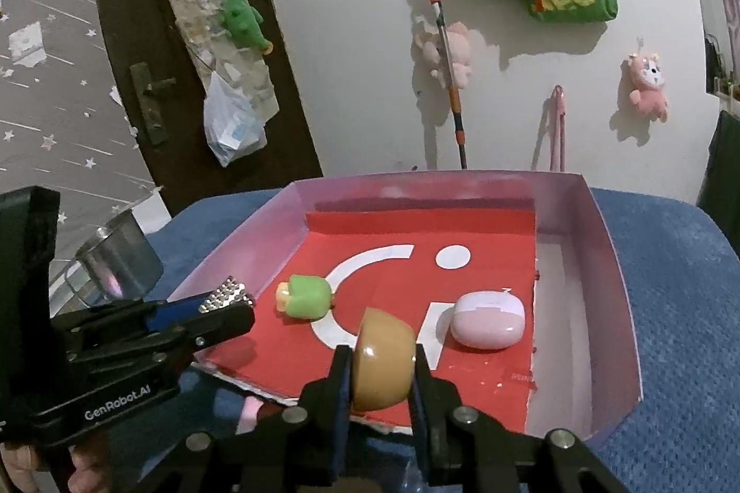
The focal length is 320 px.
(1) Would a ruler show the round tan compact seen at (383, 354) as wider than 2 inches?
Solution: no
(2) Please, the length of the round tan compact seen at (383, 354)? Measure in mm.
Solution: Maybe 32 millimetres.
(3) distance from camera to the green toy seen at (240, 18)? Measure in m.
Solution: Somewhere near 0.739 metres.
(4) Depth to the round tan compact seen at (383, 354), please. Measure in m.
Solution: 0.097 metres or so.
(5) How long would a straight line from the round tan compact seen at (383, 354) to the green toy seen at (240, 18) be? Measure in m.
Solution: approx 1.164 metres
